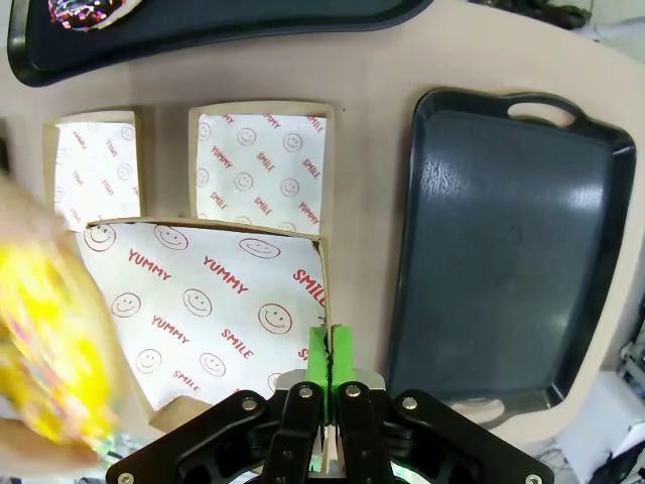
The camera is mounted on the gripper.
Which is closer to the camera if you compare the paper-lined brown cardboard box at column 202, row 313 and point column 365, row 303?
the paper-lined brown cardboard box at column 202, row 313
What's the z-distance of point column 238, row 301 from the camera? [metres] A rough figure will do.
0.16 metres
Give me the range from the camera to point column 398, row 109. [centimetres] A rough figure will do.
33 centimetres
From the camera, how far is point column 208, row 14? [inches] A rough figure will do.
11 inches
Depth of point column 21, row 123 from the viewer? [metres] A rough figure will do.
0.32 metres
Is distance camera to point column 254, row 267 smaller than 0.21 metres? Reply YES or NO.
YES
